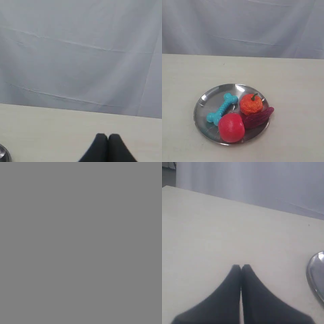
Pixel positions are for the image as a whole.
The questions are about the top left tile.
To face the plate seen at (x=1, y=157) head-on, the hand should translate 207 millimetres to the left and 201 millimetres down.
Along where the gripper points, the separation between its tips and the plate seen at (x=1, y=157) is 273 millimetres.
